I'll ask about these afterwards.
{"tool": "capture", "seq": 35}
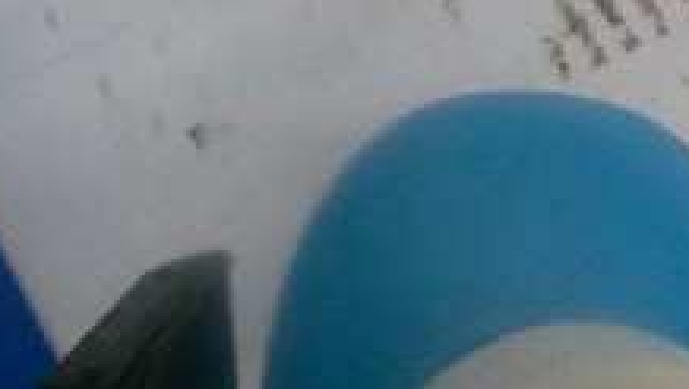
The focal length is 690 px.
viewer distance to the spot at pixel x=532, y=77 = 220 millimetres
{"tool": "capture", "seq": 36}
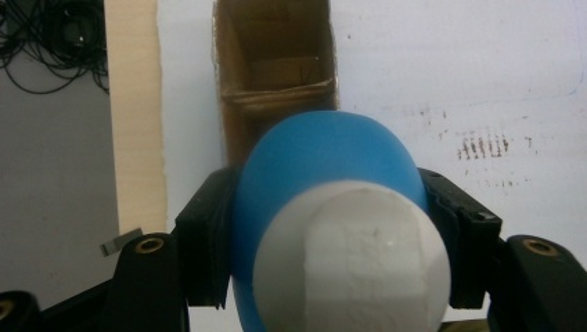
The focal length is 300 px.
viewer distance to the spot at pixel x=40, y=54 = 1158 millimetres
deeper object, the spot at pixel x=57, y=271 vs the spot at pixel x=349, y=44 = The spot at pixel x=57, y=271
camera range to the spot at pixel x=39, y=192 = 1150 millimetres
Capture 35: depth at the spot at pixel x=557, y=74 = 220 millimetres
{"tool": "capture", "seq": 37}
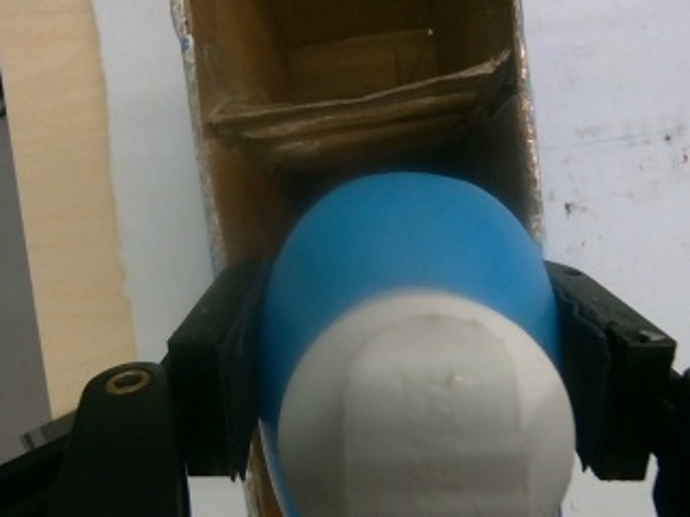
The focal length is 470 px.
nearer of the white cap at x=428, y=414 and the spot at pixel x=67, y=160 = The white cap at x=428, y=414
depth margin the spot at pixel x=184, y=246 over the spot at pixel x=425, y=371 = 272 millimetres
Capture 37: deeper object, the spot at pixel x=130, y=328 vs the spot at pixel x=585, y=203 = The spot at pixel x=130, y=328
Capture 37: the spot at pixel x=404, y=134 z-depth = 207 millimetres
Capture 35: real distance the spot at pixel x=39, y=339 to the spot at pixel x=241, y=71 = 108 millimetres
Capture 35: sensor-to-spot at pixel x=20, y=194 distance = 228 millimetres
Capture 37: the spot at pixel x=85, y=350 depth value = 354 millimetres
